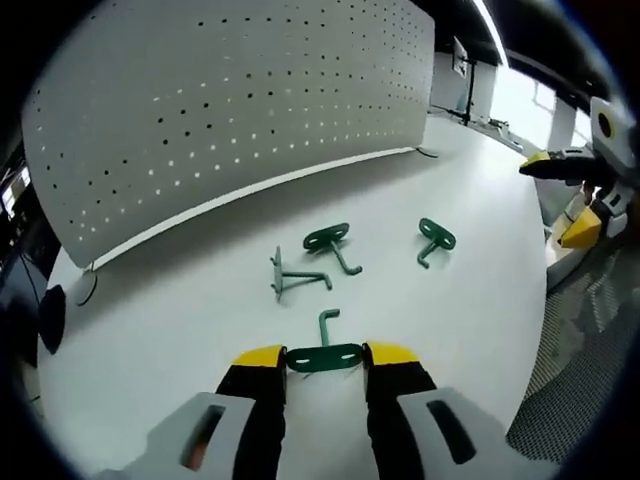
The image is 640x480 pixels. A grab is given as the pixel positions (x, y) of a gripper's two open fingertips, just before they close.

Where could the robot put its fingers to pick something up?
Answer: [[261, 280], [297, 275]]

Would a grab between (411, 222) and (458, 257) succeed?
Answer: Yes

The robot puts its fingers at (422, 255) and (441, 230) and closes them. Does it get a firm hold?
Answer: Yes

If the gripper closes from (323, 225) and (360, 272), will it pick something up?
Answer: Yes

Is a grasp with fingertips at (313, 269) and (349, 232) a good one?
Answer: No

